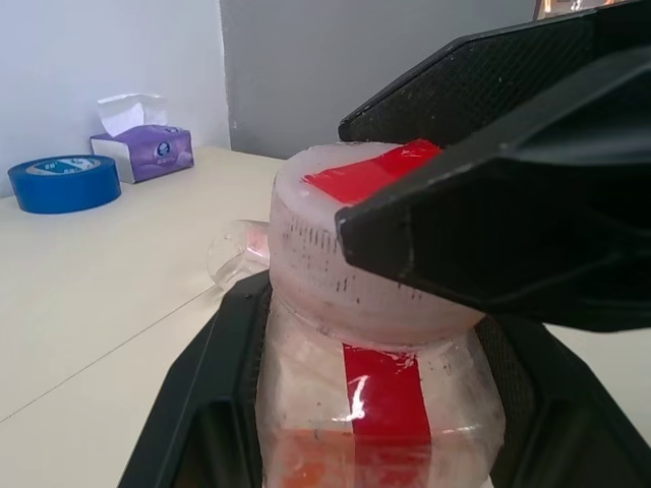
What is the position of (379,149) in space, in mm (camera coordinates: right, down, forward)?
(10, -18, 75)

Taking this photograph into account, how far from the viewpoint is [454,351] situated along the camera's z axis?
0.07 metres

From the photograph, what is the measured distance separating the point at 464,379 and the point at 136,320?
0.28 meters

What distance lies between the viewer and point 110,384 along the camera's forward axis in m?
0.24

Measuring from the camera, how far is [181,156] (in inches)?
25.74

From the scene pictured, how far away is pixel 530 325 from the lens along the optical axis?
6.7 centimetres

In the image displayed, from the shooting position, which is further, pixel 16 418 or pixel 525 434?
pixel 16 418

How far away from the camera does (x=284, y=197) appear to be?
0.06 m

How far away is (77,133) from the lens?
23.58 inches

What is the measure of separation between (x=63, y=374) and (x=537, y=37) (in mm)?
292

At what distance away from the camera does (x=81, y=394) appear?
0.760ft

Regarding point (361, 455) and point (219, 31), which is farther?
point (219, 31)

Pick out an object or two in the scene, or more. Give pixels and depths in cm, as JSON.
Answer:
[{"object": "cap", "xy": [336, 253], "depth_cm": 5.6}, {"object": "bottle", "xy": [377, 398], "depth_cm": 6.1}]

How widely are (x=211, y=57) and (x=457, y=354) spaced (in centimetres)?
84.4

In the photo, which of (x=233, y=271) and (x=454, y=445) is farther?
(x=233, y=271)

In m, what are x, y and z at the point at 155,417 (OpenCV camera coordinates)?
(-0.025, 0.025, 0.057)

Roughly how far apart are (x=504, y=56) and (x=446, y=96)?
0.035 ft

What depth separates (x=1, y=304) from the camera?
31.2cm
